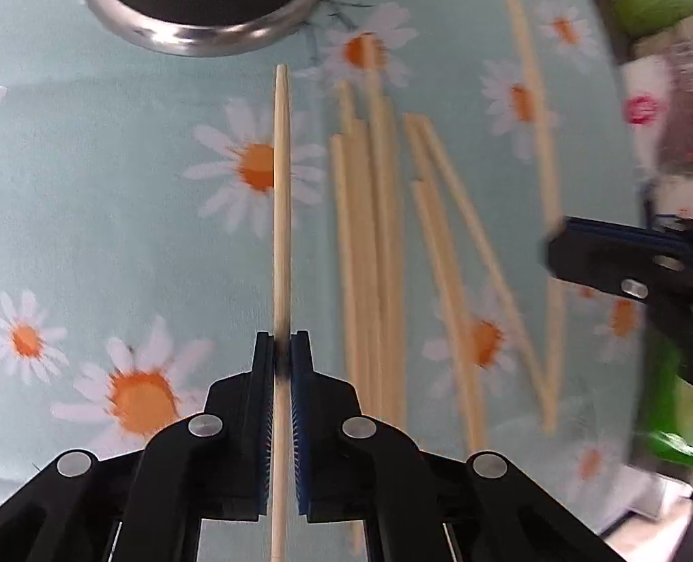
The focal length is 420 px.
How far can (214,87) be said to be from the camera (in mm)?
152

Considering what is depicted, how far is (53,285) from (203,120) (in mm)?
89

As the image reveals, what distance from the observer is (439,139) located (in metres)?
0.191

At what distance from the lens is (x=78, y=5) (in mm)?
127

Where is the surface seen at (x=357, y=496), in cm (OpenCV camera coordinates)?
(0.3, 4.1, 7.3)

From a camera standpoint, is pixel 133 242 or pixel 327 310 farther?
pixel 327 310

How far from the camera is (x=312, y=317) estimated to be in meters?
0.170

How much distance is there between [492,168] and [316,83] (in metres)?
0.099

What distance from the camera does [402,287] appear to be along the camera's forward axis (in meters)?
0.184

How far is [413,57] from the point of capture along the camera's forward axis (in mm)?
186

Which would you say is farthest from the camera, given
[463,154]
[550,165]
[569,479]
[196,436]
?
[569,479]

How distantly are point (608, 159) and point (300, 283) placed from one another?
0.233 m

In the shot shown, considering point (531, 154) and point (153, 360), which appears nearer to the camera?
point (153, 360)

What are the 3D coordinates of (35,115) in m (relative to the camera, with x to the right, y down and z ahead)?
(-0.123, -0.065, 0.125)

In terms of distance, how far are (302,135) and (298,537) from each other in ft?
0.596

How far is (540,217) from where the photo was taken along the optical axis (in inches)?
8.55

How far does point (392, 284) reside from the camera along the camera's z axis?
181 mm

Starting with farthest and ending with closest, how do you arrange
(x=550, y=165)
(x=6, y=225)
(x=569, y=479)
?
(x=569, y=479), (x=550, y=165), (x=6, y=225)

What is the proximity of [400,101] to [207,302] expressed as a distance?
12.4cm

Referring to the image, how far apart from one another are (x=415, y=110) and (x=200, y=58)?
0.101 metres

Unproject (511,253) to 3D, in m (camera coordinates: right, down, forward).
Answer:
(0.087, -0.013, 0.209)

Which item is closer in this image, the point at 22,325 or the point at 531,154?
the point at 22,325

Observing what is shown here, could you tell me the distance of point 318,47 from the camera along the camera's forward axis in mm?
168
